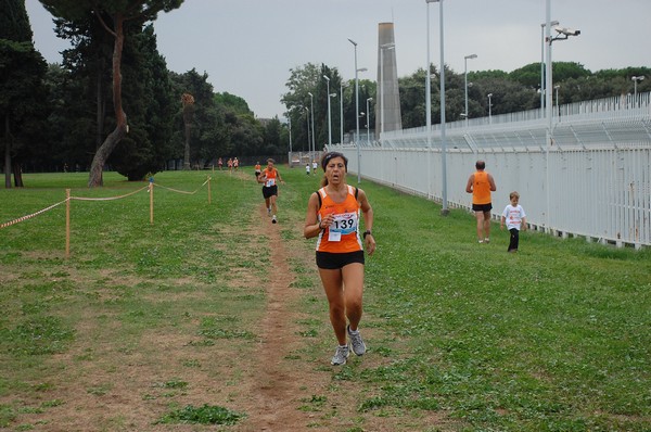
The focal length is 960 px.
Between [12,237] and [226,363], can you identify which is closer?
[226,363]

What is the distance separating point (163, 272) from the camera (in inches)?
647

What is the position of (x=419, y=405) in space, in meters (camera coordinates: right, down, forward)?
(0.72, 1.45, 7.34)

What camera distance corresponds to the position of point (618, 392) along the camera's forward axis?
745cm

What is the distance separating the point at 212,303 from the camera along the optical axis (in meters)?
13.2

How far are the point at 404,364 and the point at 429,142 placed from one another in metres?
33.1

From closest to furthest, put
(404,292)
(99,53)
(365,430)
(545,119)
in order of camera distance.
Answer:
(365,430)
(404,292)
(545,119)
(99,53)

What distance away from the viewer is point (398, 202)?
1516 inches

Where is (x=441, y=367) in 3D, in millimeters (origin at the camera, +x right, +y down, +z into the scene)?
(1045, 1369, 8664)

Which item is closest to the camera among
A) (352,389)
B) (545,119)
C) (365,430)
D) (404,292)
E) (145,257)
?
(365,430)

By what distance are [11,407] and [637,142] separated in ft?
46.9

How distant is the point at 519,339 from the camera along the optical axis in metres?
9.79

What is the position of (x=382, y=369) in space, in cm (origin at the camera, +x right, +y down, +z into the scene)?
(52, 139, 870)

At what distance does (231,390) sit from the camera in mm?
8117

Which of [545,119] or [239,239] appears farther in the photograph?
[545,119]

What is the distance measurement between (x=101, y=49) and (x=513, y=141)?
37015 millimetres

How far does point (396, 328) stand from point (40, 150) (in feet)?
156

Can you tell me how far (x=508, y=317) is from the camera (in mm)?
11062

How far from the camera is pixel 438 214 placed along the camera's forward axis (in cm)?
3150

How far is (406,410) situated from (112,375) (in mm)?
2988

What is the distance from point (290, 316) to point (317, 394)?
418 cm

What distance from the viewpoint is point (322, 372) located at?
875 centimetres

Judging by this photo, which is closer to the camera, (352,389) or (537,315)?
(352,389)
